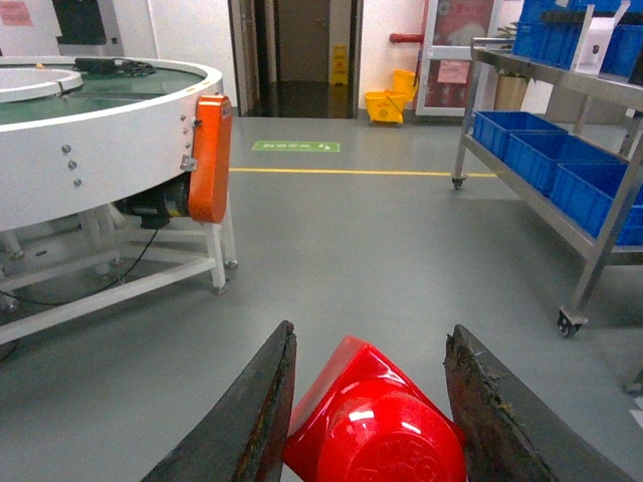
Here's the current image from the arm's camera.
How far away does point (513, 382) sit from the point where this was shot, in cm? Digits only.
7.7

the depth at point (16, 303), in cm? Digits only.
169.6

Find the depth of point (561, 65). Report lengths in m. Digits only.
1.830

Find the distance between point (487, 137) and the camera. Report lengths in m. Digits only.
2.379

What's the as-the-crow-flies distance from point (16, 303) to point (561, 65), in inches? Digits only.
102.9

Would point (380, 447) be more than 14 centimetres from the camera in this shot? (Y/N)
N.

